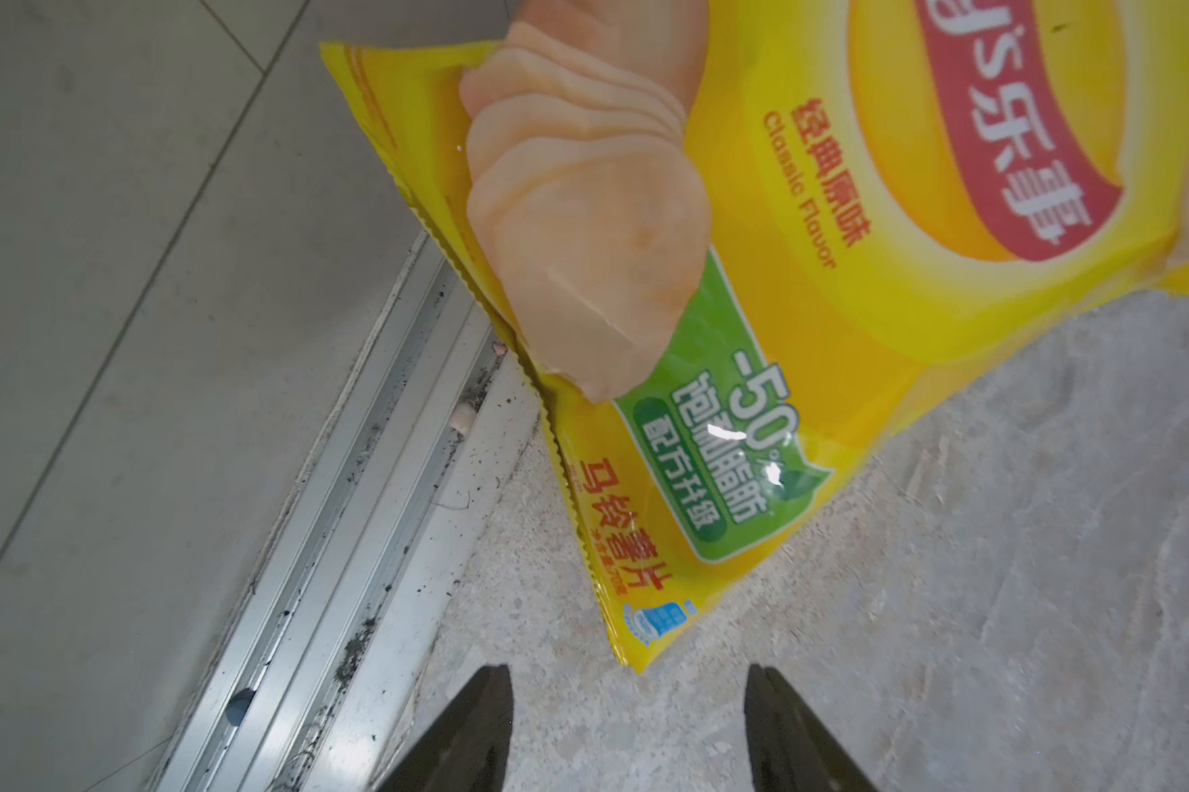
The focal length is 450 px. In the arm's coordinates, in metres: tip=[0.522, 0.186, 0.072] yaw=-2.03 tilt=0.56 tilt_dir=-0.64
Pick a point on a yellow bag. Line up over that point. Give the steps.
Yellow bag: pixel (966, 167)
Where the gripper would land: (621, 624)
Error right in the picture ~ 0.063 m
Error up in the picture ~ 0.096 m
Picture right, in the arm's axes = (cos(yaw), sin(yaw)) = (cos(-2.03), sin(-2.03)) = (-0.443, -0.896)
Picture up, in the arm's axes = (-sin(yaw), cos(yaw)) = (0.896, -0.443)
Move = error right * picture right + error up * picture up = 0.063 * (-0.443, -0.896) + 0.096 * (0.896, -0.443) = (0.058, -0.099) m
Goal = tip + move = (0.522, 0.186) + (0.058, -0.099) = (0.580, 0.087) m
Length of the move = sqrt(0.058**2 + (-0.099)**2) = 0.115 m
Lined up to begin with (within 0.02 m)? 0.115 >= 0.02, so no
